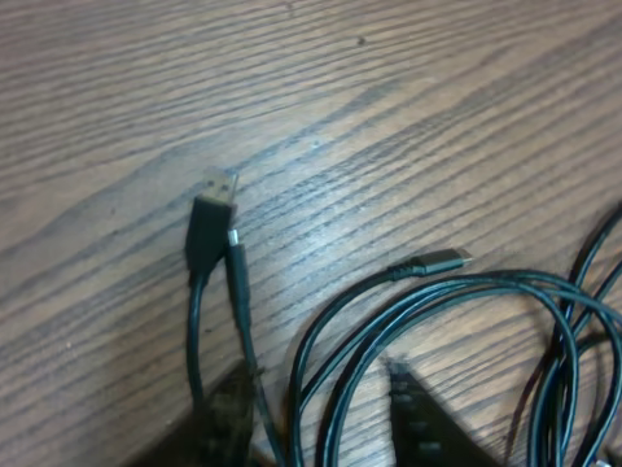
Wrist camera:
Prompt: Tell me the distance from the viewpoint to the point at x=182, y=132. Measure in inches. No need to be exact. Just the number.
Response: 7

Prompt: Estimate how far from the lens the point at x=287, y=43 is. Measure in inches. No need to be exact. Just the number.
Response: 8

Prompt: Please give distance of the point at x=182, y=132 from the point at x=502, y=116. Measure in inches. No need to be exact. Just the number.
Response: 6

